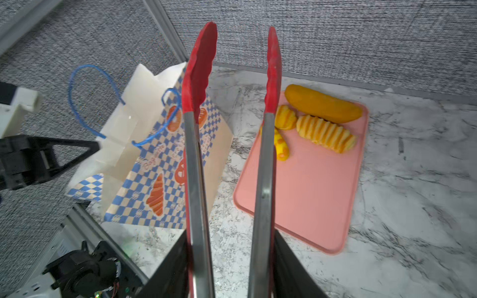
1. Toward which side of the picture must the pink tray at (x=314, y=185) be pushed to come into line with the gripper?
Left.
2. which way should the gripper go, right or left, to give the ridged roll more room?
Left.
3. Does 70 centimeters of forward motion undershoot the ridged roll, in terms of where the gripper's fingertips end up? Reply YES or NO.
NO.
